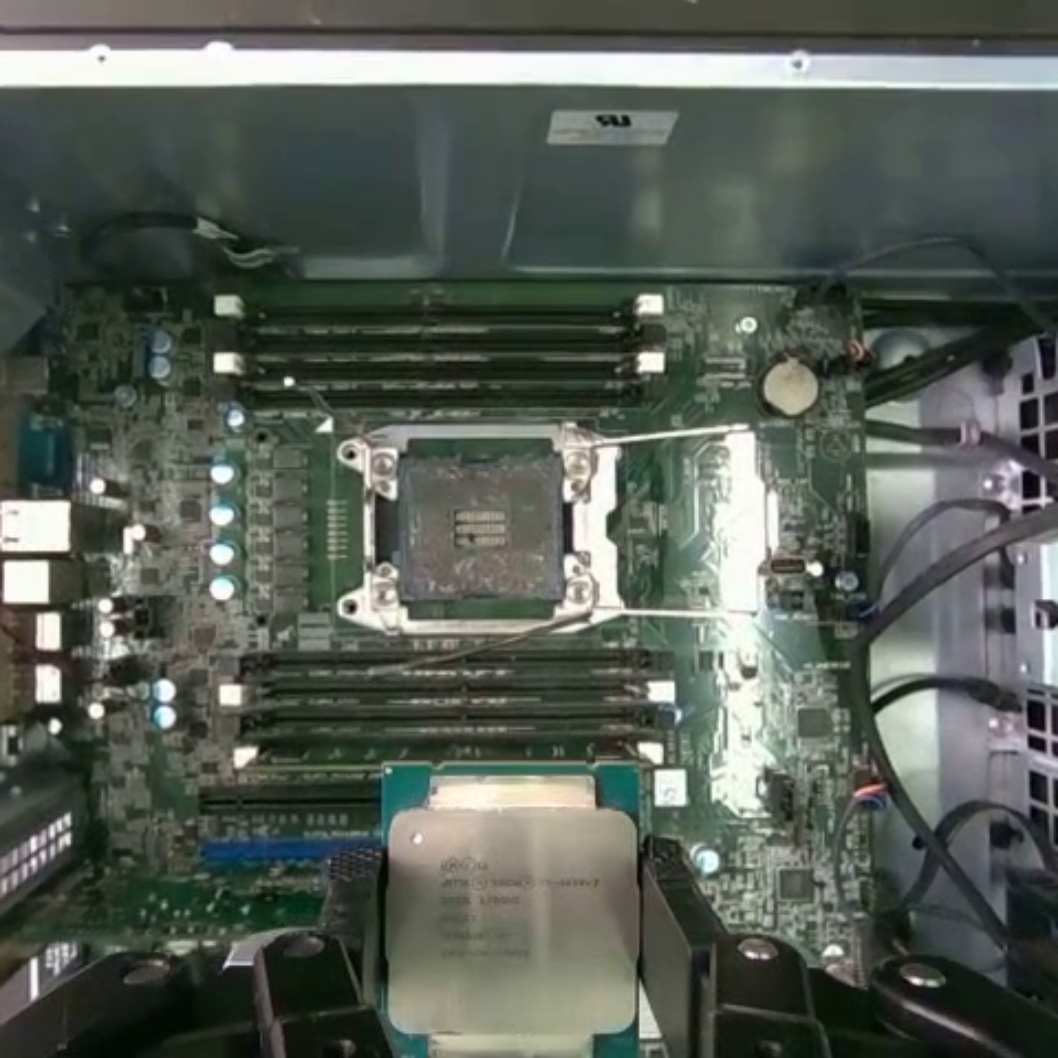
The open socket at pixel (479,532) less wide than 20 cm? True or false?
true
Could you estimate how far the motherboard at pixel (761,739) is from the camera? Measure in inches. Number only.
12.5
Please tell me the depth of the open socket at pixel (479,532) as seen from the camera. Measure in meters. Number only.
0.316
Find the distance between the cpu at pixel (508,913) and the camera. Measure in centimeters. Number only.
14.9
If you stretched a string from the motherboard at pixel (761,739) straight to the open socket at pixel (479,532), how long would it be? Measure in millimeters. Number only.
128
